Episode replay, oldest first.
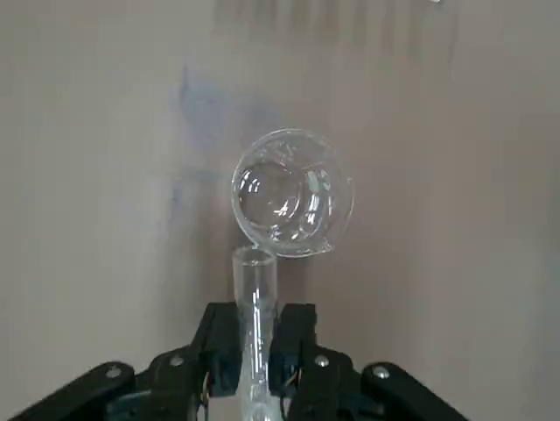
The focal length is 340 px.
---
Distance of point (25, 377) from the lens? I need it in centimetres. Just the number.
26.7
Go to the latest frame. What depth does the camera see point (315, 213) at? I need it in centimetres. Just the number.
29.8
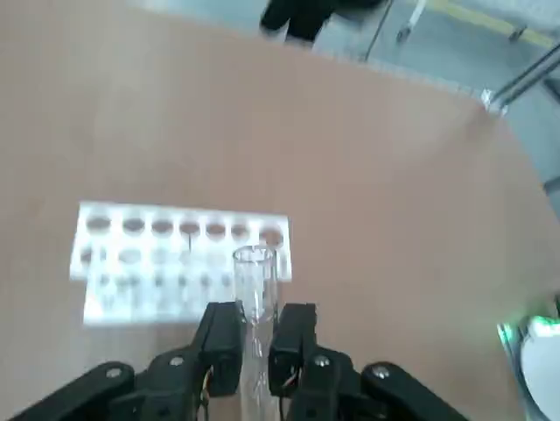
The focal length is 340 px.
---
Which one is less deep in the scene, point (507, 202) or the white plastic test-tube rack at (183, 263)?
white plastic test-tube rack at (183, 263)
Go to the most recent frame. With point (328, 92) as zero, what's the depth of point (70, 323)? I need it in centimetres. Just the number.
-30.4
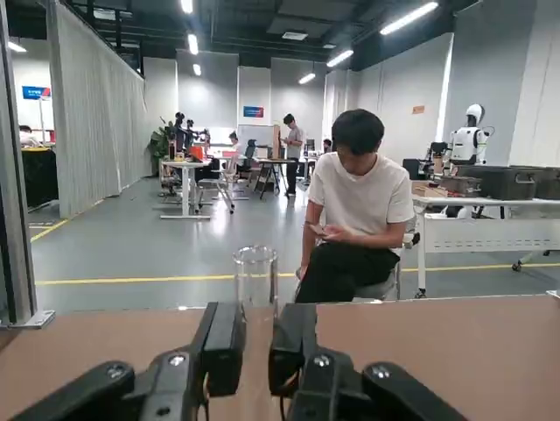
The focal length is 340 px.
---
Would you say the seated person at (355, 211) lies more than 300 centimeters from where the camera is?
no
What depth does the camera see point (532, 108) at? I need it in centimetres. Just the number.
404.4
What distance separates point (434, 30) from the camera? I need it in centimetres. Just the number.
543.4
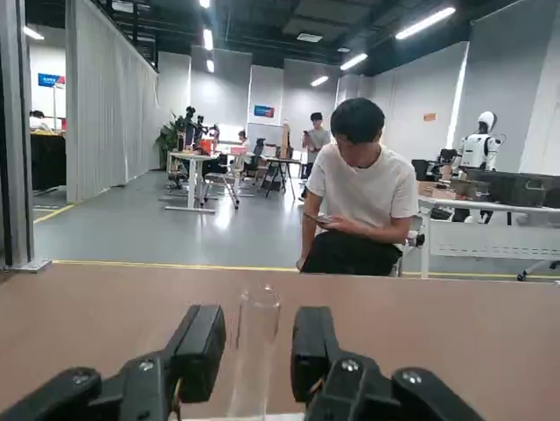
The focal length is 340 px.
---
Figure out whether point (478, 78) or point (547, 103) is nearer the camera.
point (547, 103)
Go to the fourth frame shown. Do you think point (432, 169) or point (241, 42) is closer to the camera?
point (432, 169)
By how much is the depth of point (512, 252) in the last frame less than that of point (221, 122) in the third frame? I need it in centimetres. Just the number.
408.0
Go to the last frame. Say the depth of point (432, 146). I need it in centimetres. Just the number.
574.1
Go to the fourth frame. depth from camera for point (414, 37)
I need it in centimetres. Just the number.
601.6
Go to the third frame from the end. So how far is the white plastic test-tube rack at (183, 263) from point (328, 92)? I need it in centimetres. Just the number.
48.2
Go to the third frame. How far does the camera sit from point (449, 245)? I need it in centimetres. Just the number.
248.5
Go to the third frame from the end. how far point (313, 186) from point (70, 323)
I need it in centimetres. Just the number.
38.4
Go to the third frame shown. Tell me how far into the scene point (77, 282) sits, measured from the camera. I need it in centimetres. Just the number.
246.2
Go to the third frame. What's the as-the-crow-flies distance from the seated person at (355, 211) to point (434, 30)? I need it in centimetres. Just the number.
537.9
